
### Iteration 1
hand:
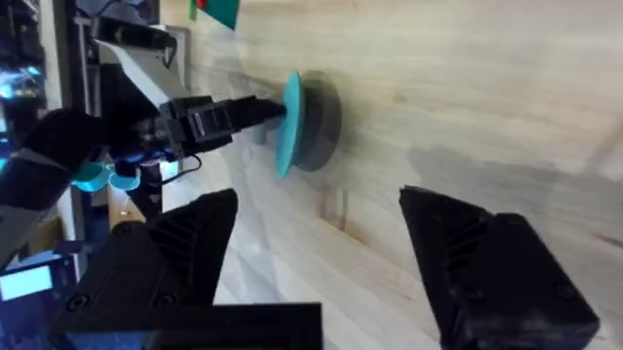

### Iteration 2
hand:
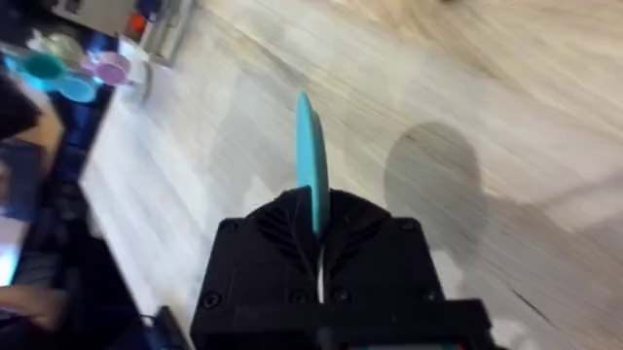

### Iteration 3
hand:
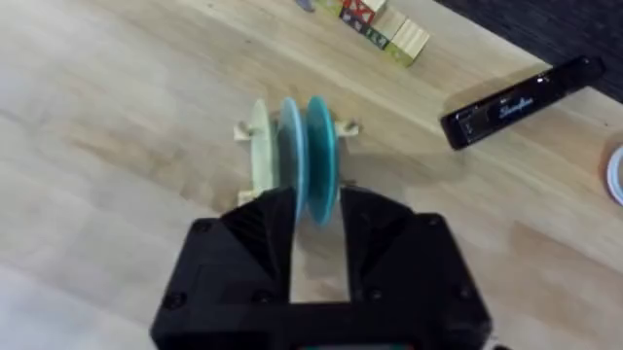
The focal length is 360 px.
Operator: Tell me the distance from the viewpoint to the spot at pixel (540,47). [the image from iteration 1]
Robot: 21.7 centimetres
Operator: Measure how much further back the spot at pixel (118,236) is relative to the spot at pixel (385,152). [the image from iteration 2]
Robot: 33.4 centimetres
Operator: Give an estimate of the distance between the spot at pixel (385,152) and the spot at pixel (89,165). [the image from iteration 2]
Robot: 74.5 centimetres
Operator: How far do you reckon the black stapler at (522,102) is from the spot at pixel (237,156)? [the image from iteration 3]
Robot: 28.4 centimetres
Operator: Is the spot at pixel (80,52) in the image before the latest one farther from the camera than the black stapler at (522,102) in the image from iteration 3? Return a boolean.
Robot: true
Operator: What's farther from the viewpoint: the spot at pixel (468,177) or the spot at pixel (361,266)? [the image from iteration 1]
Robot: the spot at pixel (361,266)
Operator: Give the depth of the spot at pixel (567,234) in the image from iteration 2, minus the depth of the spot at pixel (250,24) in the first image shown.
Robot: -19.6 centimetres
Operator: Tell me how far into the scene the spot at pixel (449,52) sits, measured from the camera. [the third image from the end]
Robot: 26.2 centimetres
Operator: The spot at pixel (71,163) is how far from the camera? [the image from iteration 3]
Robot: 35.6 centimetres
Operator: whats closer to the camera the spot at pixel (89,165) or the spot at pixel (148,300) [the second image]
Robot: the spot at pixel (148,300)
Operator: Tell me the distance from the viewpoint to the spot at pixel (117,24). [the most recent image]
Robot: 36.2 centimetres
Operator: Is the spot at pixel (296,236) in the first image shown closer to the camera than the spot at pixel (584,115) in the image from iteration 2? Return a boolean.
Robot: false
